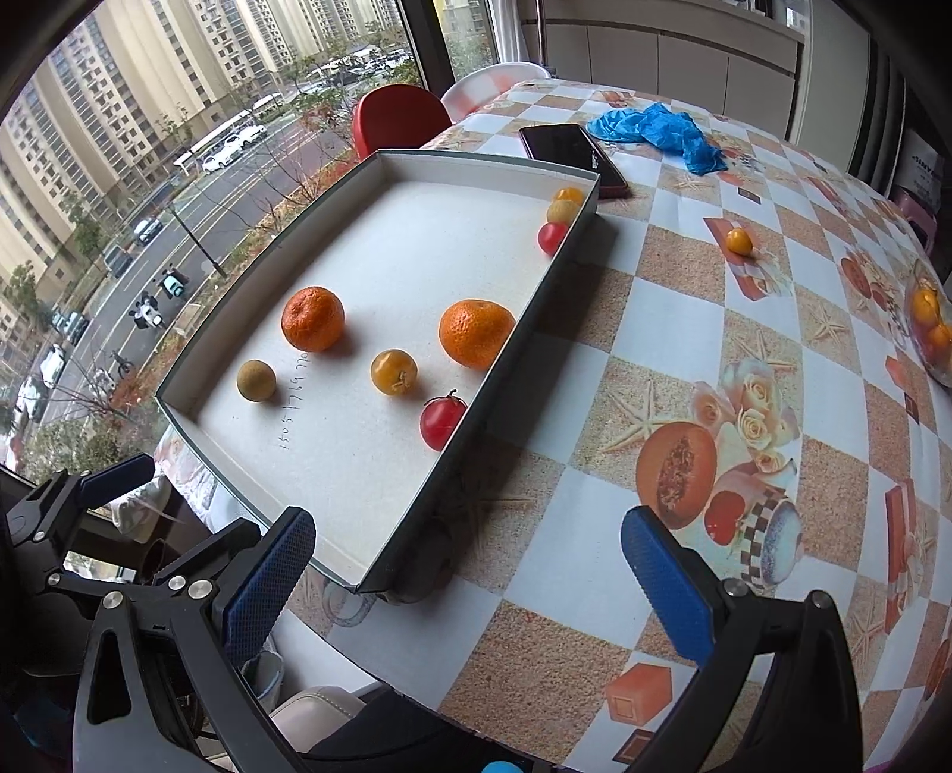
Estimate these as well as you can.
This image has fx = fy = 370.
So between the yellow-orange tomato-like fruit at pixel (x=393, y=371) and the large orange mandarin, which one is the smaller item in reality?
the yellow-orange tomato-like fruit
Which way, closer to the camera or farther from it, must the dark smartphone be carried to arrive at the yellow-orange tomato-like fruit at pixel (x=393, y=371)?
closer
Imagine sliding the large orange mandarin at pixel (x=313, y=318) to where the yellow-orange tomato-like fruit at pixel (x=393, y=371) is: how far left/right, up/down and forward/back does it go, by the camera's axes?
right 0.050 m, down 0.032 m and back 0.012 m
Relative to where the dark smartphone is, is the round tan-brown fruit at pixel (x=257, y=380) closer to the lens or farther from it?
closer
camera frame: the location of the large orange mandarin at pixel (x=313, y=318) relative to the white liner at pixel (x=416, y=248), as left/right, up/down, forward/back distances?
left 0.049 m, down 0.065 m and back 0.058 m
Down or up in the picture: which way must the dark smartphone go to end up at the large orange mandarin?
down
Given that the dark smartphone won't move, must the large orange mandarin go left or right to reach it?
right
